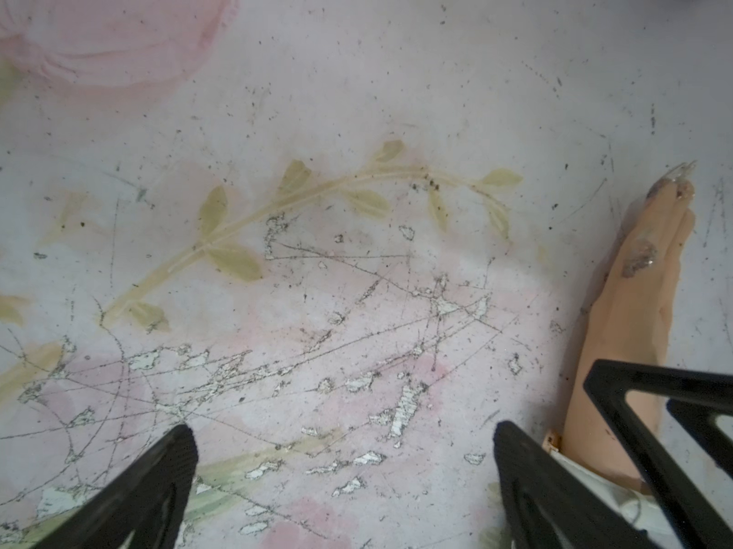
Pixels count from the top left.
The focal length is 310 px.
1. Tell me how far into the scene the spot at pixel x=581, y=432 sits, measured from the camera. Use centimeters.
19.2 centimeters.
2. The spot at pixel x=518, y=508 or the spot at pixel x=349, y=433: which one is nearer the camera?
The spot at pixel x=518, y=508.
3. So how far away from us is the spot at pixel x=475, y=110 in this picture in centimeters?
19.0 centimeters.
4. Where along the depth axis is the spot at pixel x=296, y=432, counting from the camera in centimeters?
17.5 centimeters.
